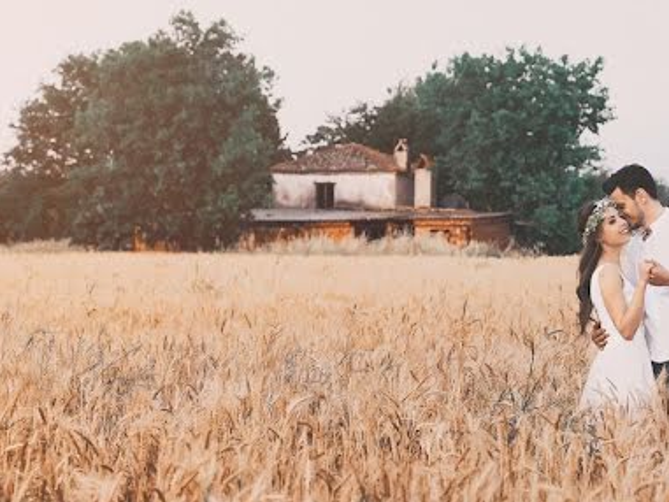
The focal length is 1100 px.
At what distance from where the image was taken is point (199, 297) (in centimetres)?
1491

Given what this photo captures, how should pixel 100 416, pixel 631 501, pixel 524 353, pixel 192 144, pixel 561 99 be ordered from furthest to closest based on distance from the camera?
pixel 561 99
pixel 192 144
pixel 524 353
pixel 100 416
pixel 631 501

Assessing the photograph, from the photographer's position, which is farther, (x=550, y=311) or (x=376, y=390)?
(x=550, y=311)

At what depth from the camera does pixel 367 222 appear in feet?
219

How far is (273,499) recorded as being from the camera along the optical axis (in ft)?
11.4

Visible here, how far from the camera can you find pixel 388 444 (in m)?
5.55

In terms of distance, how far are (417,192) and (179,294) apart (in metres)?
60.0

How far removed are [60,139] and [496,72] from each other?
30.7 m

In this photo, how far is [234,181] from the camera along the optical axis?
5340 centimetres

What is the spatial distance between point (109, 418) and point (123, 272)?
52.9ft

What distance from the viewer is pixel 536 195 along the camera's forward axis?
72242 millimetres

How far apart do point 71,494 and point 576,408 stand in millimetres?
3756

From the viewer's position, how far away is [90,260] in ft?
101

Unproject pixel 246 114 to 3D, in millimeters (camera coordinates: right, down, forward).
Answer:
(-4423, -6857, 54993)

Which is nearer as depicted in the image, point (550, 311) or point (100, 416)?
point (100, 416)

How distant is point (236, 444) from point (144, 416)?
67cm

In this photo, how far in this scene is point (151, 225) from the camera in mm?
53386

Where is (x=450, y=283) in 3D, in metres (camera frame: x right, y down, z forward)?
(2.06, 0.56, 19.68)

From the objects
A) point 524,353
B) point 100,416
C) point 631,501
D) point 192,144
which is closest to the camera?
point 631,501

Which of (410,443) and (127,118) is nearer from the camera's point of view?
(410,443)

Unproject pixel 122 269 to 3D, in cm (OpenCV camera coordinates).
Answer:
(-461, 39, 2394)

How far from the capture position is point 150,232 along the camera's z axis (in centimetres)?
5366

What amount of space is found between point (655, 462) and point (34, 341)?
5892mm
